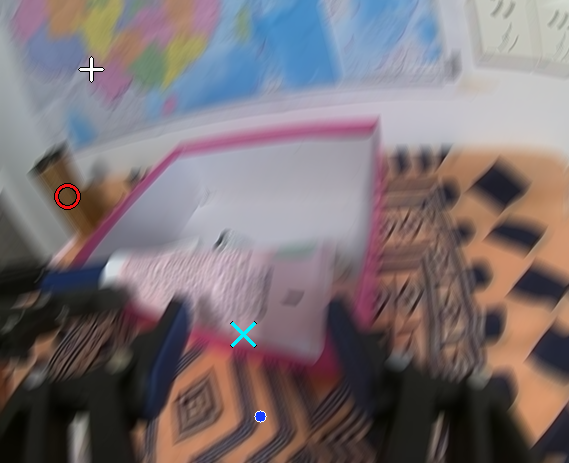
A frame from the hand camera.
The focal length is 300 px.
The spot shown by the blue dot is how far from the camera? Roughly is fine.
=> Somewhere near 8 inches.
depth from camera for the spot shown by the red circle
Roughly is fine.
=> That's 18 inches.
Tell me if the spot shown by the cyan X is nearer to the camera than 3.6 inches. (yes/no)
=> no
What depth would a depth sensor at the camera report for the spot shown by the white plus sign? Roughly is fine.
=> Around 16 inches.
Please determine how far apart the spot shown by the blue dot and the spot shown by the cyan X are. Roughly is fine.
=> That's roughly 5 inches.
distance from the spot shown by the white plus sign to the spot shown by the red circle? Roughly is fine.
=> Roughly 10 inches in a straight line.
